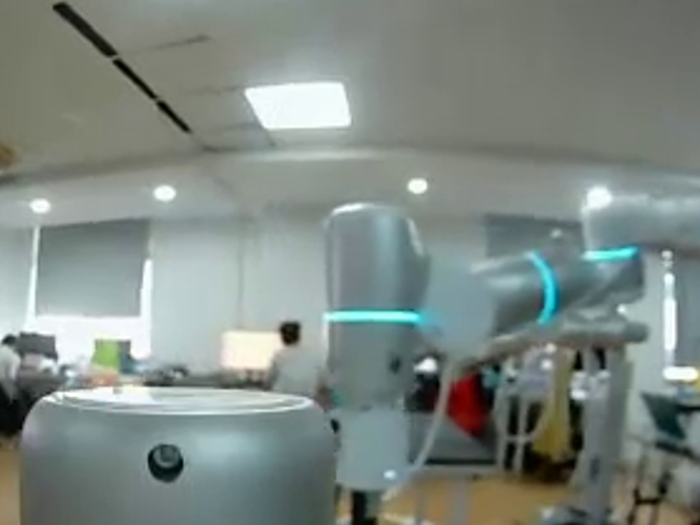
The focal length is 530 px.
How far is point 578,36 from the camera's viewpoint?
2489mm

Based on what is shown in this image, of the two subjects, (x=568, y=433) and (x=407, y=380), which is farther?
(x=568, y=433)

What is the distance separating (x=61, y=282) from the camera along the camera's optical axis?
493.3 cm

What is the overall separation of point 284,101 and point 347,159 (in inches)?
36.39

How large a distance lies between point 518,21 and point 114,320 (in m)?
4.46

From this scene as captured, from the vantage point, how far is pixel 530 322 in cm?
71.7

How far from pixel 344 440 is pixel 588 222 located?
548mm

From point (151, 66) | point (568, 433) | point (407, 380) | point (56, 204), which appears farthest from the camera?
point (56, 204)

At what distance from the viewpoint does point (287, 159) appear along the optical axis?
13.482ft

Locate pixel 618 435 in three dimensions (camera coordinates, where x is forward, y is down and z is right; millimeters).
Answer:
(2141, 698, 1287)

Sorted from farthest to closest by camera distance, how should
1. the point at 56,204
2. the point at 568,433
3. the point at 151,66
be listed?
the point at 56,204, the point at 568,433, the point at 151,66

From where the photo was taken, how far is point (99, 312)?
4901 millimetres

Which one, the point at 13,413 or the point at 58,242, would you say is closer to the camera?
the point at 13,413

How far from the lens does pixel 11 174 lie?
4107 mm

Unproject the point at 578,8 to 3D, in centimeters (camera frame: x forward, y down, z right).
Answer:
(225.8, -125.3, 121.3)

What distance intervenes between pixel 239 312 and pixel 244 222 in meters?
0.90

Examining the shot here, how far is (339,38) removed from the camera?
267.2 cm

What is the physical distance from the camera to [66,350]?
479.9cm

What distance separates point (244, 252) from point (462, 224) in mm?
2220

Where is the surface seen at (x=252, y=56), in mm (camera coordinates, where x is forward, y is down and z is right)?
(2798, -1160, -476)

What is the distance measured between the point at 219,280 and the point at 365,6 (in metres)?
3.34

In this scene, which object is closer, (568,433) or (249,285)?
(568,433)

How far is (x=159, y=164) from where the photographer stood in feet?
13.36
